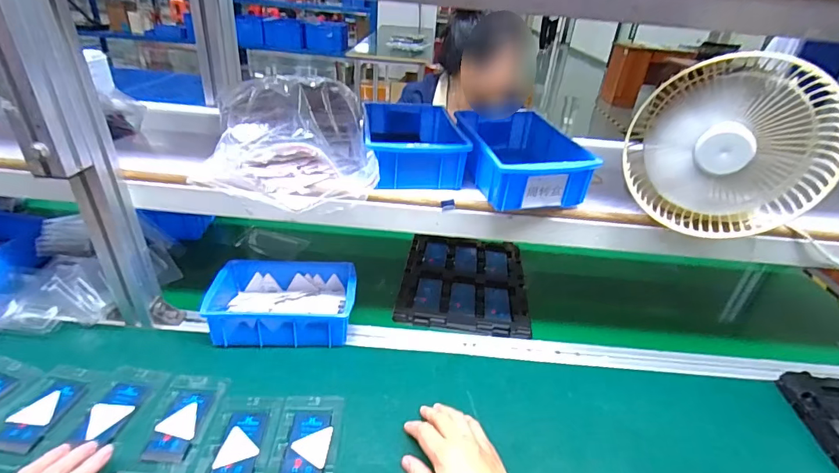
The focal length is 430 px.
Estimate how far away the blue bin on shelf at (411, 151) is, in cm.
61.8
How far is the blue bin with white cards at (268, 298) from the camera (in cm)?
65.1
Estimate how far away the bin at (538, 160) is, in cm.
59.3
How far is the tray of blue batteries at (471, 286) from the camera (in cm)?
77.9
